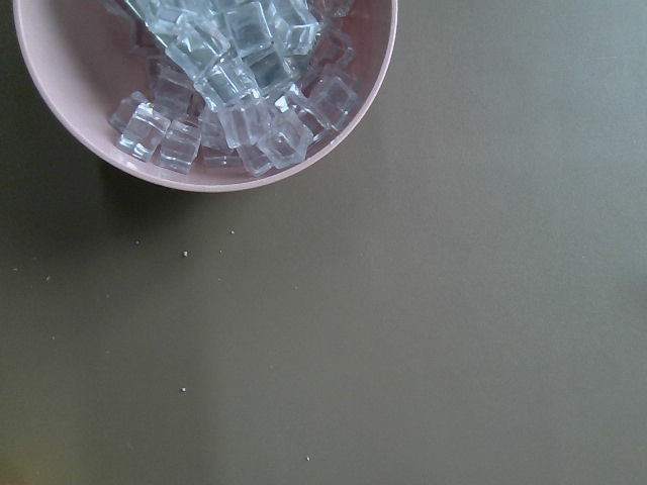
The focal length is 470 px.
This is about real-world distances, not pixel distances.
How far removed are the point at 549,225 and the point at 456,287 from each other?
8.7 centimetres

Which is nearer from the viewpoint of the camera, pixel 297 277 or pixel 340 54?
pixel 340 54

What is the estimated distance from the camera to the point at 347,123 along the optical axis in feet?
0.835

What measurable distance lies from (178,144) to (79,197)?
0.355ft

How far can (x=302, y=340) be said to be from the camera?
349mm

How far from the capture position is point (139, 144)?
0.882 ft

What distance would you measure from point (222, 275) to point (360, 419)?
0.493 ft

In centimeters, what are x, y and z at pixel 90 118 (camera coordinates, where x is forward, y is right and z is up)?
(26.4, -13.2, 6.9)

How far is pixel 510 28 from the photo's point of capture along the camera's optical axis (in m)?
0.355

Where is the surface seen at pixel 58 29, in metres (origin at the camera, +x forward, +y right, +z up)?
(0.262, -0.150, 0.119)

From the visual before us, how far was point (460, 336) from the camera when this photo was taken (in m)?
0.357

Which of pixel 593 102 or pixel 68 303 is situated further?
pixel 593 102

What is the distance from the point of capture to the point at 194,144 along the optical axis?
28.5 centimetres

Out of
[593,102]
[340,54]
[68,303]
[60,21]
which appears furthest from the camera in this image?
[593,102]

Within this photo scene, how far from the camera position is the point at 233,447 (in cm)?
34.7

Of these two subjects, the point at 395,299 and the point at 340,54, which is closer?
the point at 340,54

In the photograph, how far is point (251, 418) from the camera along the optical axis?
348 mm

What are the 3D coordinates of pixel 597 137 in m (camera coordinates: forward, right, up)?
(0.362, 0.212, 0.080)

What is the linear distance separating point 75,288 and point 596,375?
0.400m

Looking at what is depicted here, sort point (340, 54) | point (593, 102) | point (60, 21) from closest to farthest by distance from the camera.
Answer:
point (60, 21) → point (340, 54) → point (593, 102)

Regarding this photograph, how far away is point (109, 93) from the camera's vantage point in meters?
0.292

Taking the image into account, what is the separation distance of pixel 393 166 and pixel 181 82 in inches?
6.28

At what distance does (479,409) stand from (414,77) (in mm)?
258
